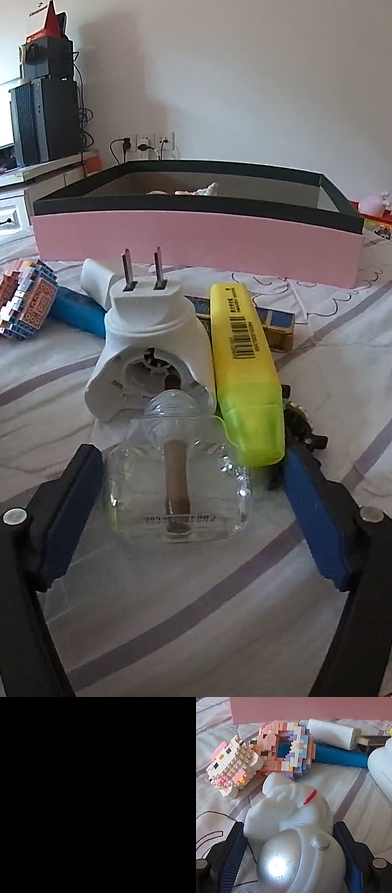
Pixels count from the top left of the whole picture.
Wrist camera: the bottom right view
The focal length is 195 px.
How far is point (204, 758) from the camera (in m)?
0.187
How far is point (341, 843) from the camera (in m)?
0.089
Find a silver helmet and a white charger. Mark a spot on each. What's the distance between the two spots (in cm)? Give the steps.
Silver helmet: at (302, 871), depth ~ 6.6 cm
White charger: at (333, 732), depth ~ 18.6 cm
Difference across the image ~ 8.8 cm
Depth difference = 18.6 - 6.6 = 12.0 cm
Straight-line distance = sqrt(difference across the image**2 + depth difference**2) = sqrt(8.8**2 + 12.0**2) = 14.9 cm
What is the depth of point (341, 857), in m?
0.077
